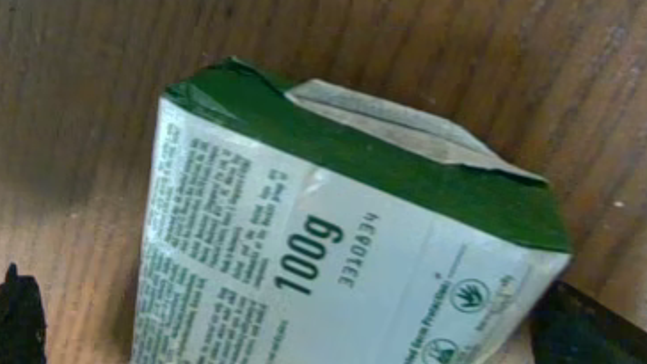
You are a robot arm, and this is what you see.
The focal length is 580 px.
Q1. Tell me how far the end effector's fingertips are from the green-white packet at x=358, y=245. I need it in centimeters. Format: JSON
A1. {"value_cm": 3.1}

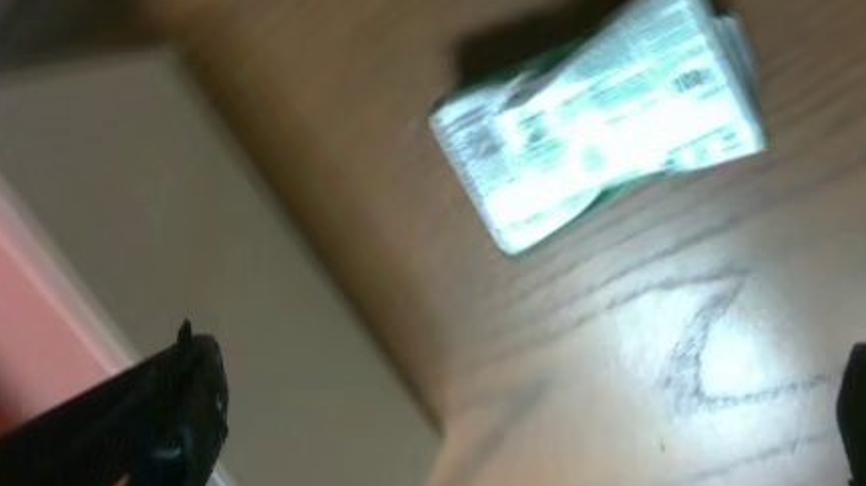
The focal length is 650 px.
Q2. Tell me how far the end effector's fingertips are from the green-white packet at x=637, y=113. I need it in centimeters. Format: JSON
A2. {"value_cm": 10.3}

